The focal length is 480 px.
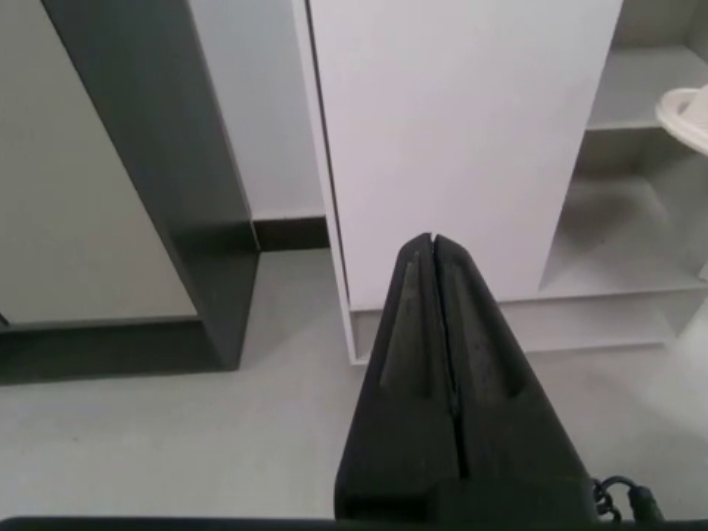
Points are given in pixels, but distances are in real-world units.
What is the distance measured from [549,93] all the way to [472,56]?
0.08 metres

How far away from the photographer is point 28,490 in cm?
60.3

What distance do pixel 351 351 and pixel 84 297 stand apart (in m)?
0.32

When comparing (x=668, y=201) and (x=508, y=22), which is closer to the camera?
(x=508, y=22)

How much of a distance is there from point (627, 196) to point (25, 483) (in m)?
0.88

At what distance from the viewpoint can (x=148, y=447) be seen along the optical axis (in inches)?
24.59

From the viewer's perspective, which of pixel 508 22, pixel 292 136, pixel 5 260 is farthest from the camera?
pixel 292 136

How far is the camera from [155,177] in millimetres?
492

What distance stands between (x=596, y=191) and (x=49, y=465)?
2.690 ft

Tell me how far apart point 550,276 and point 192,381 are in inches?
19.76

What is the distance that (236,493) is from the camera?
22.74 inches

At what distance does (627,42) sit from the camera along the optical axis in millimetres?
583

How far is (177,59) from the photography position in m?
0.56

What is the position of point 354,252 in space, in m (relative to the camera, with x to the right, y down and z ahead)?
(0.002, -0.013, 0.528)

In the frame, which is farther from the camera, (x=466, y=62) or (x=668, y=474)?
(x=668, y=474)

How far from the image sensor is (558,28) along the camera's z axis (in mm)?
360

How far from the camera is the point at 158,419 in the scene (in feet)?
2.13

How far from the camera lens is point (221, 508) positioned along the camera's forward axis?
22.41 inches

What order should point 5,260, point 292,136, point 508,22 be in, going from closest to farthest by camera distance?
point 508,22
point 5,260
point 292,136

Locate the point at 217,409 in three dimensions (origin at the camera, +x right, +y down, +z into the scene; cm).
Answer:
(-17.9, 19.0, 65.2)

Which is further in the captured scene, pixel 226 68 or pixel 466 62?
pixel 226 68

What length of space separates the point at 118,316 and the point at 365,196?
1.121 ft

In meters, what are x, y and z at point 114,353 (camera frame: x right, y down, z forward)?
(-0.330, 0.122, 0.694)
